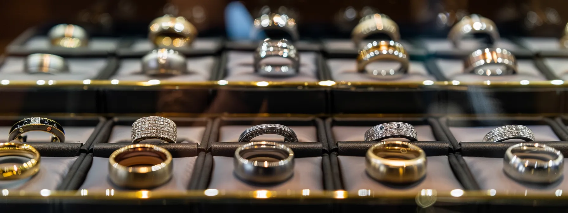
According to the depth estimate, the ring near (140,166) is 11.5 inches from the camera.
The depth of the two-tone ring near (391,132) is 12.3 inches.
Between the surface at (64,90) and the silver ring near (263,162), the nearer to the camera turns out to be the silver ring near (263,162).
